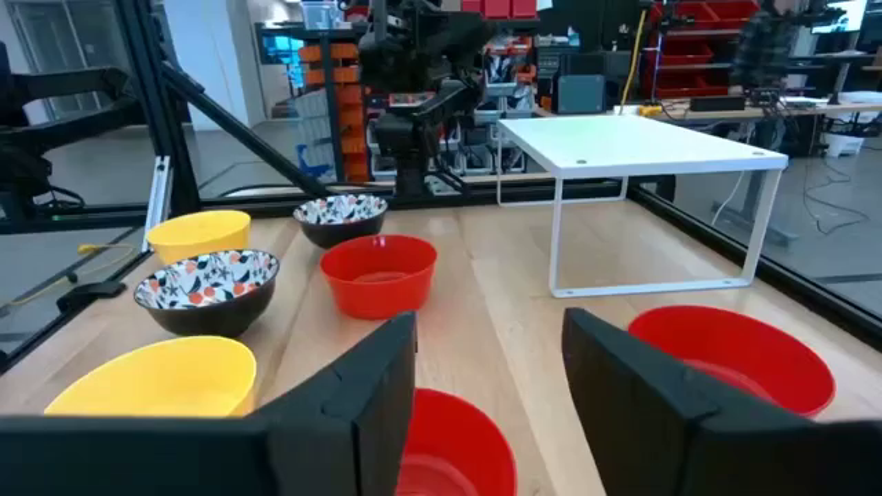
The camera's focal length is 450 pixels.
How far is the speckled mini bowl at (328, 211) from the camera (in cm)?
58.2
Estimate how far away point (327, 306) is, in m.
0.46
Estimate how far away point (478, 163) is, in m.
2.44
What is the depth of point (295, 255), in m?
0.58
